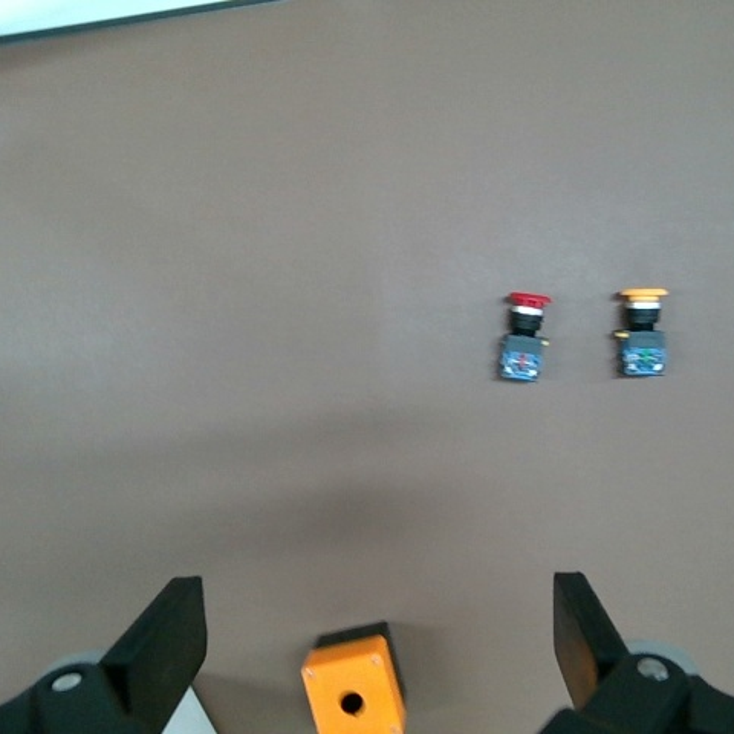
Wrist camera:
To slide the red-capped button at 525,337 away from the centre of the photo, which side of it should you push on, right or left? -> left
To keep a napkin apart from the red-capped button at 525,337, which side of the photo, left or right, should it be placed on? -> left
